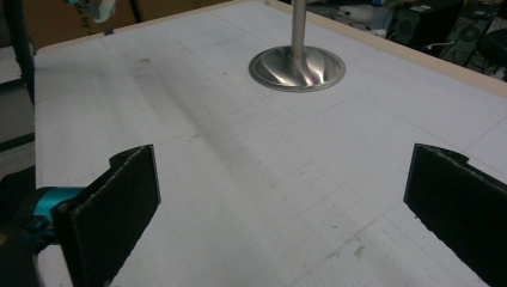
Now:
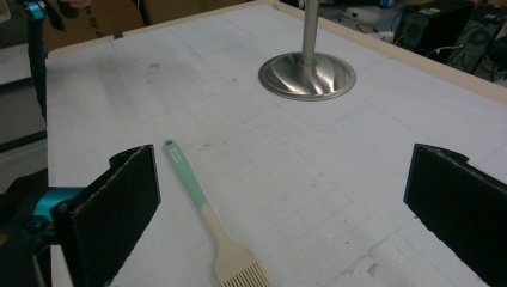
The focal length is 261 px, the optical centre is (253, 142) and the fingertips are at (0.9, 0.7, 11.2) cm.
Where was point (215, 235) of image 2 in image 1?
[203, 222]
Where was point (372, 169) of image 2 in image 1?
[360, 156]
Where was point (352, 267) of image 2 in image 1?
[339, 250]
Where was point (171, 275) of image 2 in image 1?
[159, 261]
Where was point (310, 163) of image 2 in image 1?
[298, 151]
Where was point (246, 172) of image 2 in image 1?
[236, 161]
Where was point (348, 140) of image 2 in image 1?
[337, 129]
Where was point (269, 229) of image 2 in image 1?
[258, 215]
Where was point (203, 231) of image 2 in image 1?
[192, 218]
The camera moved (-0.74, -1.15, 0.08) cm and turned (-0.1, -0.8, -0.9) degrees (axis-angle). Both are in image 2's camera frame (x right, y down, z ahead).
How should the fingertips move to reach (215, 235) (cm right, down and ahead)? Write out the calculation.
In image 1: (203, 222)
Lens distortion: small
Without the rotation = (203, 222) rotated by (0.1, 0.8, 0.9) degrees = (206, 221)
Disparity in y = 221 - 235 = -14 px
Pixels from centre = 221 - 142 = 79 px
Depth = (focal length * move down - pixels from centre * move ahead) / disparity = (261 * (-1.15) - 79 * 0.08) / (-14) = (-300.15 - 6.32) / (-14) = -306.47 / (-14) = 21.9 cm
Right of the camera = (x - centre x) * depth / focal length = (215 - 253) * 21.9 / 261 = -3.2 cm
Down from the camera = (y - centre y) * depth / focal length = (235 - 142) * 21.9 / 261 = 7.8 cm
From the fingertips = (right, down, depth) - fingertips = (-3.2, 7.8, 21.9) - (0.9, 0.7, 11.2) = (-4.1, 7.1, 10.7) cm
If I closed now, would that point be between the fingertips? no
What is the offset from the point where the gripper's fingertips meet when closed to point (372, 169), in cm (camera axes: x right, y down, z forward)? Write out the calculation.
In image 1: (360, 156)
Lens distortion: small
Without the rotation = (360, 156) rotated by (0.1, 0.8, 0.9) degrees = (364, 157)
Disparity in y = 157 - 169 = -12 px
Pixels from centre = 157 - 142 = 15 px
Depth = (focal length * move down - pixels from centre * move ahead) / disparity = (261 * (-1.15) - 15 * 0.08) / (-12) = (-300.15 - 1.2) / (-12) = -301.35 / (-12) = 25.1 cm
Right of the camera = (x - centre x) * depth / focal length = (372 - 253) * 25.1 / 261 = 11.4 cm
Down from the camera = (y - centre y) * depth / focal length = (169 - 142) * 25.1 / 261 = 2.6 cm
From the fingertips = (right, down, depth) - fingertips = (11.4, 2.6, 25.1) - (0.9, 0.7, 11.2) = (10.5, 1.9, 13.9) cm
If I closed now, would that point be between the fingertips? no
